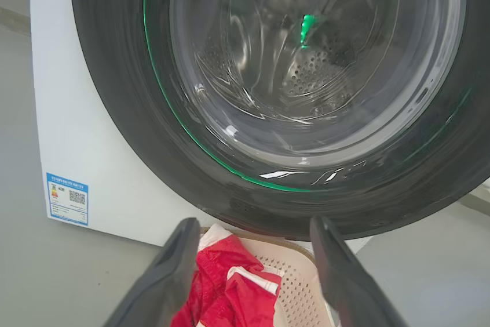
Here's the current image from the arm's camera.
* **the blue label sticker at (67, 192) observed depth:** 47.4 centimetres
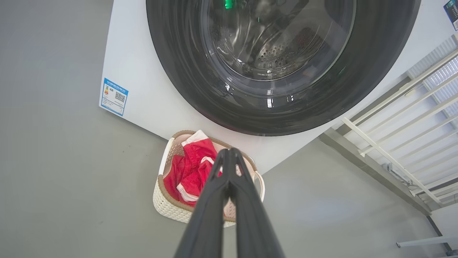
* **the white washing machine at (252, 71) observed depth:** 43.9 centimetres
